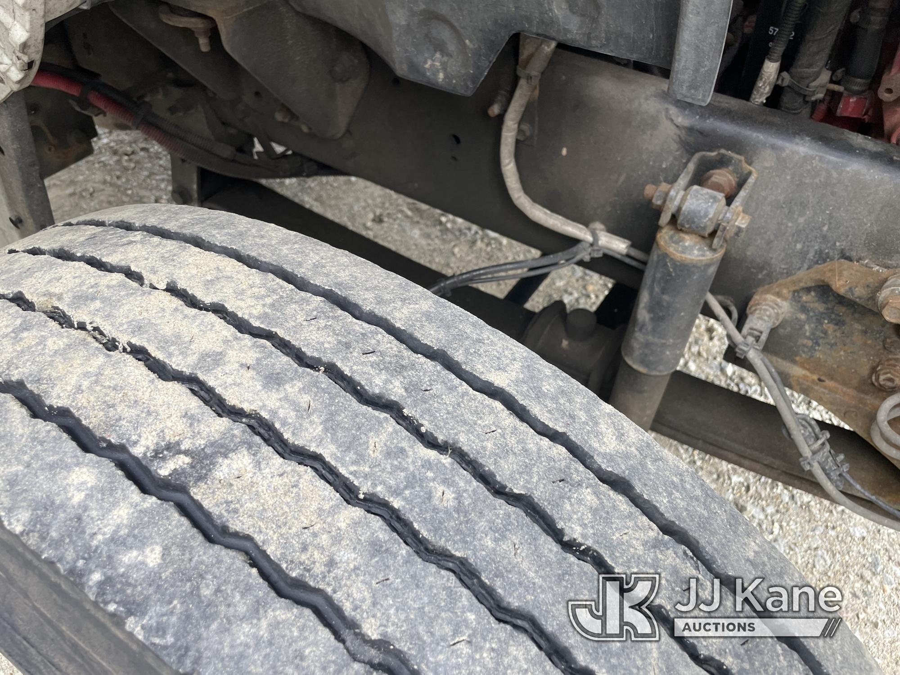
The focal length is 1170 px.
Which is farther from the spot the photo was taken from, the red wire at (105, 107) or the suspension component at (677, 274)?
the red wire
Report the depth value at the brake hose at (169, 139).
5.4 ft
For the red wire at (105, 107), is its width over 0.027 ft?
yes
